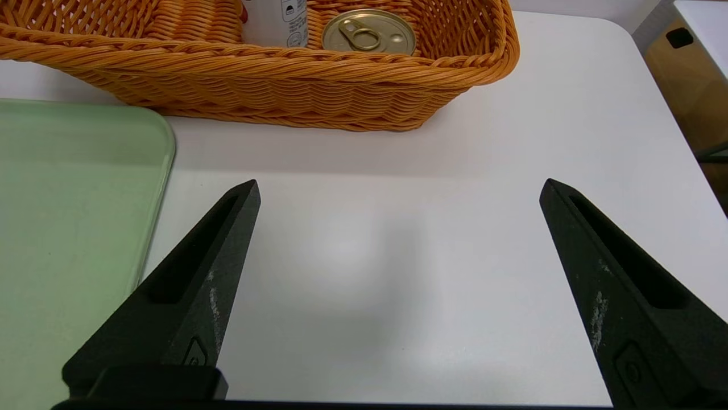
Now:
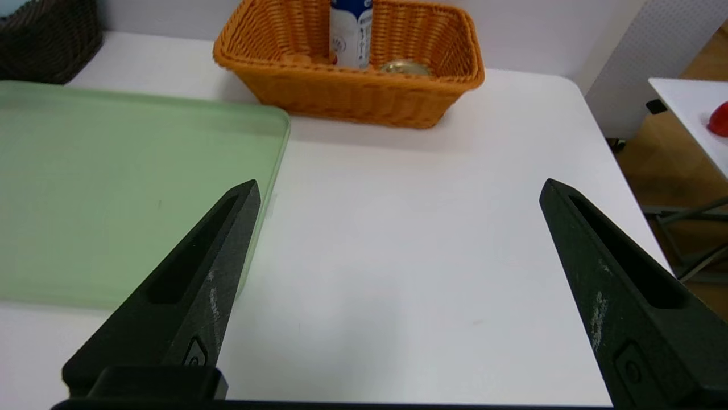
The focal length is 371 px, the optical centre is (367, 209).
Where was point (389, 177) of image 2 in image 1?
[353, 233]
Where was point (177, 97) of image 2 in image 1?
out of view
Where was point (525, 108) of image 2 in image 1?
[556, 78]
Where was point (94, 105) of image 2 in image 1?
out of view
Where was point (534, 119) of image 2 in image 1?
[571, 98]
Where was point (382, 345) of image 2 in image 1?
out of view
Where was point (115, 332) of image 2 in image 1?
on the gripper
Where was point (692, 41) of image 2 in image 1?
out of view
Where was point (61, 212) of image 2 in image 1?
out of view
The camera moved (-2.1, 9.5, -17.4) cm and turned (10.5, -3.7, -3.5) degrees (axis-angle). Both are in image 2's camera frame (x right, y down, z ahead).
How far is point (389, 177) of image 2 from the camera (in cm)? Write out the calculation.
In image 1: (353, 233)
Lens distortion: small
Corrected for the turn = (353, 233) rotated by (-10.5, 3.7, 3.5) degrees = (373, 303)
Shift in y = 303 - 177 = 126 px
Pixels from centre = 303 - 209 = 94 px
Depth = (focal length * move down - pixels from centre * move ahead) / shift = (371 * 9.5 - 94 * (-17.4)) / 126 = (3524.5 - (-1635.6)) / 126 = 5160.1 / 126 = 41.0 cm
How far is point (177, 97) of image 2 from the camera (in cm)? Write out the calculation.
In image 1: out of view, so can't triangulate
Depth by eye ~ 45.5 cm
